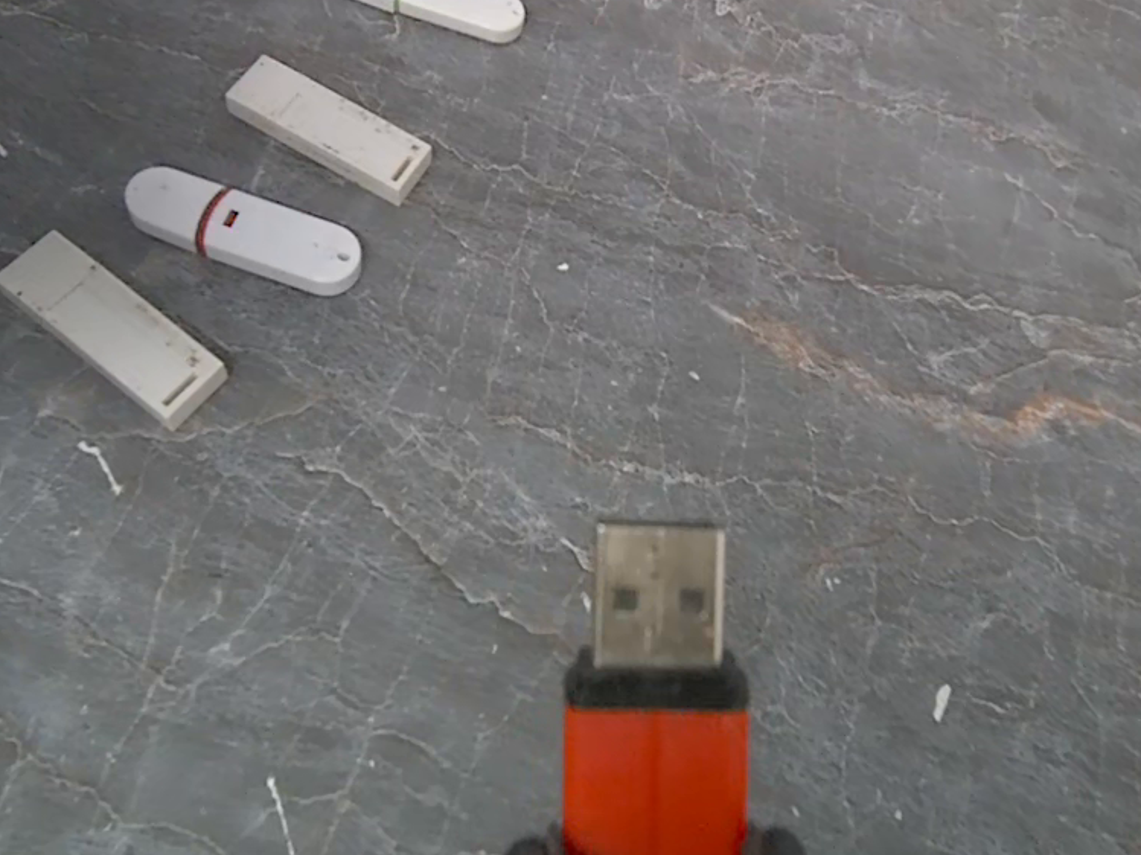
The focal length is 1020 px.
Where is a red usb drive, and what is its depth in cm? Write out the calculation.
Pixel: (652, 683)
Edge pixels: (563, 835), (743, 840)
Size in pixels = √((743 - 563)² + (840 - 835)²) = 180 px
Physical size ≈ 1.6 cm
Distance from the camera = focal length · physical size / size in pixels = 1020 · 1.6 / 180 = 9.1 cm
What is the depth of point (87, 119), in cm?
27.9
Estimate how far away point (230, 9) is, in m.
0.308
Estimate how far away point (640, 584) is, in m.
0.092
